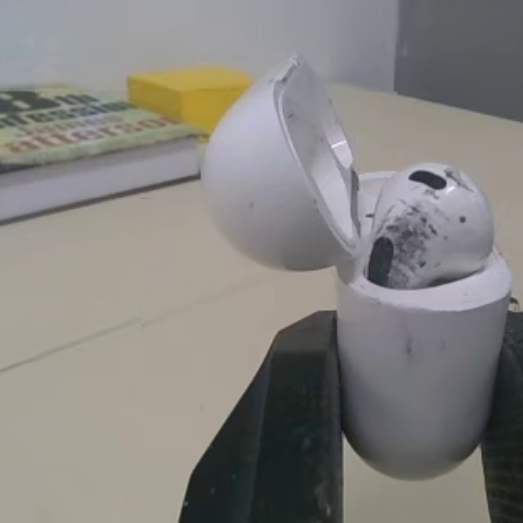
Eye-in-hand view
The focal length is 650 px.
Operator: Jaw opening for the lid at (278, 168)?
Robot: Around 1.8 centimetres across.
Operator: depth of the earbud
Robot: That's 7.1 centimetres.
Operator: How wide is the earbud from the gripper's point of view?
Robot: Something like 1.4 centimetres.
Operator: Q: distance between the earbud at (432, 223) and the lid at (278, 168)?
Robot: Approximately 1.8 centimetres.
Operator: distance camera the lid at (278, 168)
Robot: Approximately 6.7 centimetres.
